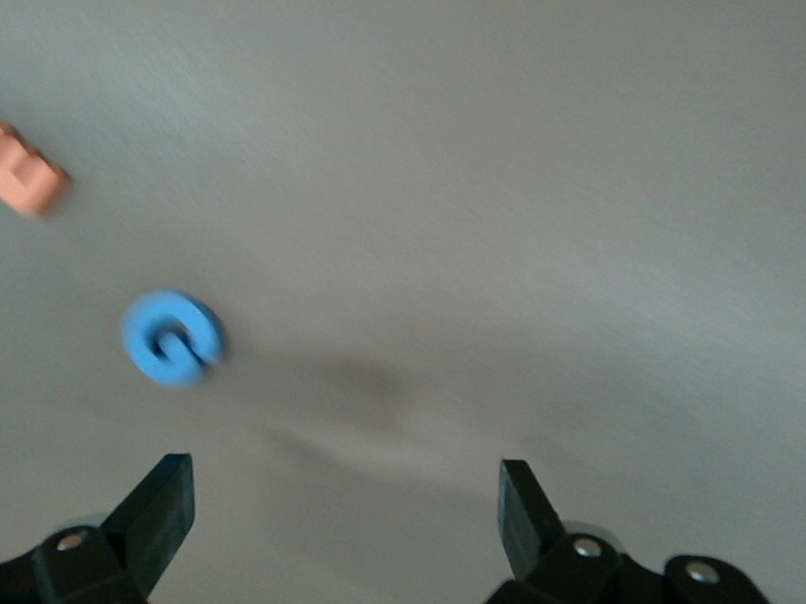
### Split the photo with one vertical cut so the orange letter located at (x=12, y=163) and the blue letter located at (x=175, y=339) land in different parts: is the orange letter located at (x=12, y=163) in the right or left part?
left

### If this photo were flipped top-to-bottom, would the blue letter located at (x=175, y=339) be to the left or right of the orange letter located at (x=12, y=163)?
right

